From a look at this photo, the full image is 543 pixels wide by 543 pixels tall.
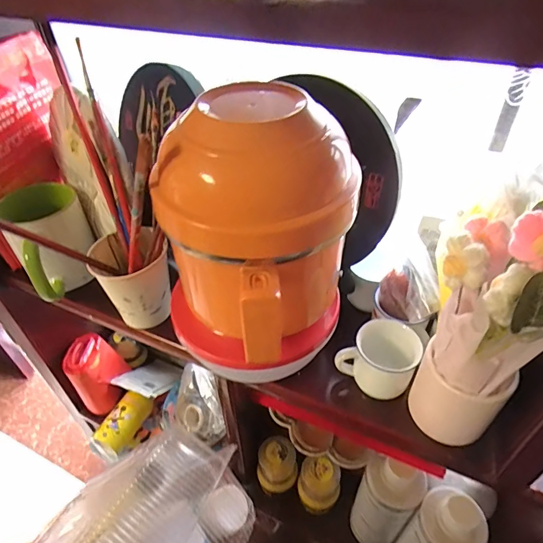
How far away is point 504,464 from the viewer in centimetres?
28.9

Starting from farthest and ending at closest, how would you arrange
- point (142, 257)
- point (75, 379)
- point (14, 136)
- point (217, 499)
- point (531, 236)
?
point (75, 379), point (14, 136), point (142, 257), point (217, 499), point (531, 236)

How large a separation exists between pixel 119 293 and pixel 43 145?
0.798 feet

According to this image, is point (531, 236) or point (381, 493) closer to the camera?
point (531, 236)

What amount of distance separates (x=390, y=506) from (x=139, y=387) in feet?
1.28

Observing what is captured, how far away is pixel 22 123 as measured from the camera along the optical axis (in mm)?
436

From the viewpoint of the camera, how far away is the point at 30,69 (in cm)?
43.1

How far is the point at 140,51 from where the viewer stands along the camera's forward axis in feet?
1.21

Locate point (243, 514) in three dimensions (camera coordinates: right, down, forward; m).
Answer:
(-0.021, 0.187, 0.306)

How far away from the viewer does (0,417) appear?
4.838ft

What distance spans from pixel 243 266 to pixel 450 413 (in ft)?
0.64

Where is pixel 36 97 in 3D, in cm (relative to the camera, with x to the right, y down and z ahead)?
(-26.1, -19.3, 44.3)

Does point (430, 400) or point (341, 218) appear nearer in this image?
point (341, 218)

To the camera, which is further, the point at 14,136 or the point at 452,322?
the point at 14,136

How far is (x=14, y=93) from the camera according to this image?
42.4 centimetres

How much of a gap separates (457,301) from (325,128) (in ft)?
0.47

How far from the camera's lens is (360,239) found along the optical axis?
369 mm

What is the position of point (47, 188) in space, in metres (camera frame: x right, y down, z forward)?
(-0.252, -0.093, 0.448)

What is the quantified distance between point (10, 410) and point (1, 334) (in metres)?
0.29

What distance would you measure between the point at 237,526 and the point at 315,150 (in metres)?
0.28

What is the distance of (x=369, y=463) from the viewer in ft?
1.39

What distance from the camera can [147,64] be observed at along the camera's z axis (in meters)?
0.39

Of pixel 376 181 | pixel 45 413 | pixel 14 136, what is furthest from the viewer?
pixel 45 413
